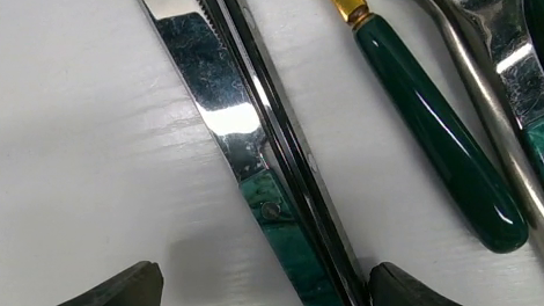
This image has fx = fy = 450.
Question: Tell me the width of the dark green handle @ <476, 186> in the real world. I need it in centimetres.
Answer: 1.2

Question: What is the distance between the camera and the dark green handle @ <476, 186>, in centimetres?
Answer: 13.0

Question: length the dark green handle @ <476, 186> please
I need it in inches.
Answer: 3.1

